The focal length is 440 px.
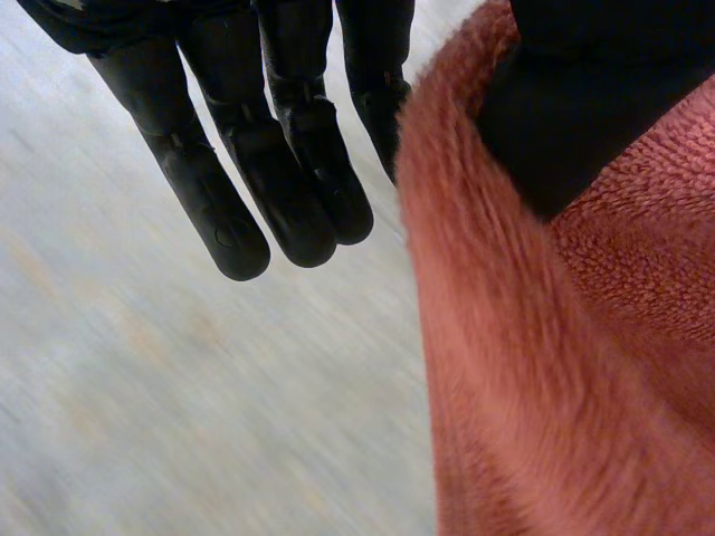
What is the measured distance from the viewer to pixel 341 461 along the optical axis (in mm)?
447

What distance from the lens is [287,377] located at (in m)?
0.467

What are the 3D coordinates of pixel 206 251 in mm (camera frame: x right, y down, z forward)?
(-174, -23, 501)

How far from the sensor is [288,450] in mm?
446

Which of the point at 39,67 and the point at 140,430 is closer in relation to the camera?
the point at 140,430

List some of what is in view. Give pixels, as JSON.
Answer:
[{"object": "towel", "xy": [559, 370]}]

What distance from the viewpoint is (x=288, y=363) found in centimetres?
47.1

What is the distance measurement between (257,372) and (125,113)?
0.367 m

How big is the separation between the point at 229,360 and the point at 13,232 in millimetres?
288

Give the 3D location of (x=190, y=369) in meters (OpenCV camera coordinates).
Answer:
(-0.178, 0.103, 0.462)

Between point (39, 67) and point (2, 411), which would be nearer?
point (2, 411)

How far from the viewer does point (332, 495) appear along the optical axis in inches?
17.19

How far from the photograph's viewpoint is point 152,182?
0.522m

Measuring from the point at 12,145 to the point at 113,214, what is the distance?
0.515 ft

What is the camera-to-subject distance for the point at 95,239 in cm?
49.6

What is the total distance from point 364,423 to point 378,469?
0.153 feet

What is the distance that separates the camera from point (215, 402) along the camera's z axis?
1.490 ft
